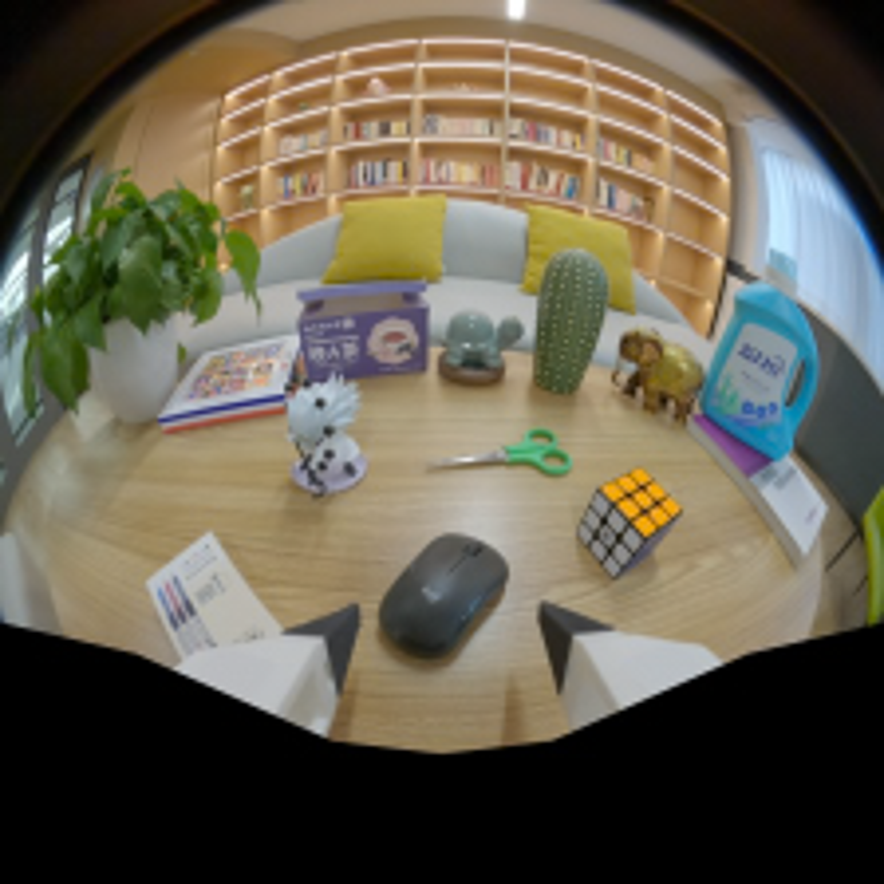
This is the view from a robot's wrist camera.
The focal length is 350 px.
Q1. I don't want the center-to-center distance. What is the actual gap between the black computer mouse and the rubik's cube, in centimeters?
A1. 6.8

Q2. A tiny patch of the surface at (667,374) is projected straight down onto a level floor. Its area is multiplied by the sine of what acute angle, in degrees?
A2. 8

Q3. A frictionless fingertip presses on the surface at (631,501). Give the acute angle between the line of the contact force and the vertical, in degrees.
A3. 3

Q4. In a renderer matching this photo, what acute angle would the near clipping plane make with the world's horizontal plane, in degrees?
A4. 51

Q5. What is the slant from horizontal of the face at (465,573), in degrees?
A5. 17

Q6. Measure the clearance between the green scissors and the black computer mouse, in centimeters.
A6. 9.3

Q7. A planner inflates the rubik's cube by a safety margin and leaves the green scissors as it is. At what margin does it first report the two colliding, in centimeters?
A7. 6.5

